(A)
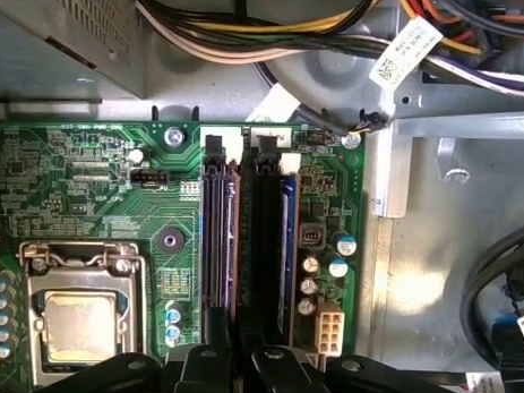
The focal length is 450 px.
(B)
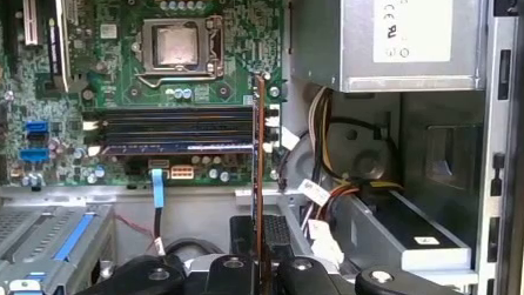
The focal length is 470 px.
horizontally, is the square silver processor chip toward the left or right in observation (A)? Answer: left
